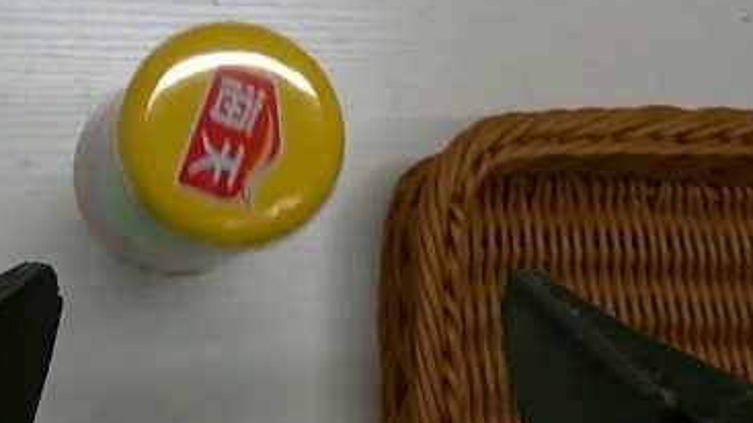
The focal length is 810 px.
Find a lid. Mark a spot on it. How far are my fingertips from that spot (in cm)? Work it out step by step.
Where the fingertips would meet: pixel (275, 285), depth ≈ 14.9 cm
Lid: pixel (230, 120), depth ≈ 11.3 cm
Ahead = object depth - fingertip depth = 11.3 - 14.9 = -3.6 cm
Right of the fingertips ≈ -0.5 cm
Down from the fingertips ≈ -2.7 cm
Straight-line distance = √(ahead² + right² + down²) = √((-3.6)² + (-0.5)² + (-2.7)²) = 4.5 cm
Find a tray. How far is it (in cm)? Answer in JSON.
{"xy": [704, 226], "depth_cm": 34.4}
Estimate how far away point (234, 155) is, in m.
0.113
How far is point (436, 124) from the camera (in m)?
0.324
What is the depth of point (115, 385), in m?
0.291
